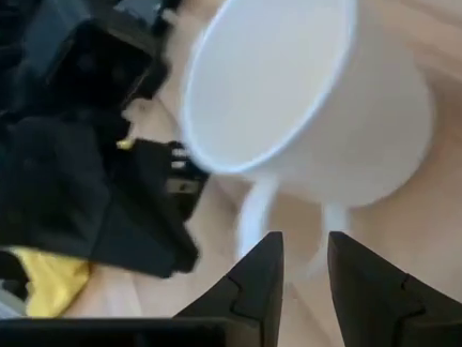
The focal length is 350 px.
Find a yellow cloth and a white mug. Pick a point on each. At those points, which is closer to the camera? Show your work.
Yellow cloth: at (58, 273), depth ≈ 38.5 cm
White mug: at (307, 147), depth ≈ 11.9 cm
Depths: 11.9 < 38.5
Closer: white mug
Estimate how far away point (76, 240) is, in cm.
14.9
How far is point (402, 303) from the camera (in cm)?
6.4
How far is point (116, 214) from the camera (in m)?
0.144
